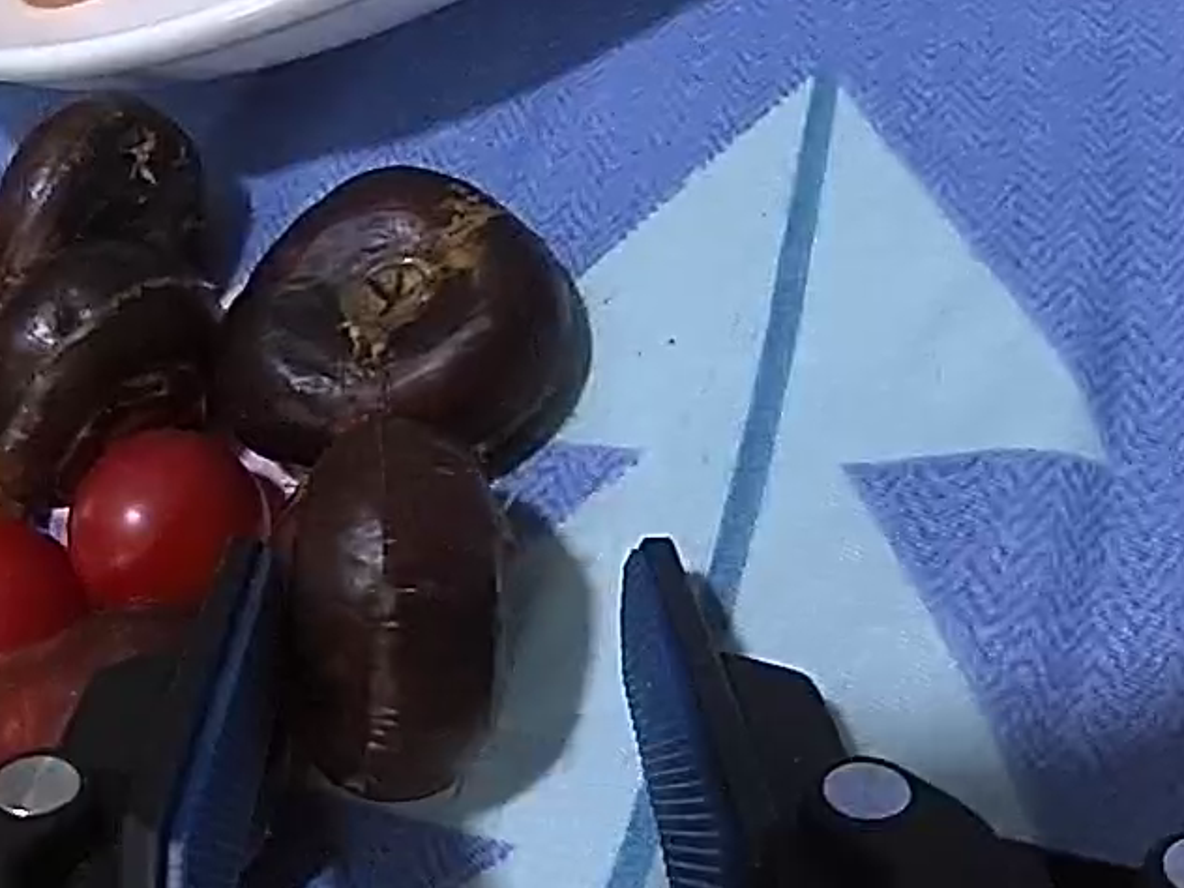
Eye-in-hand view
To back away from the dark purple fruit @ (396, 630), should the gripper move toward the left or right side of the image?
Right.
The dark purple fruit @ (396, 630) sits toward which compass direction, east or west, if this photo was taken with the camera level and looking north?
West.
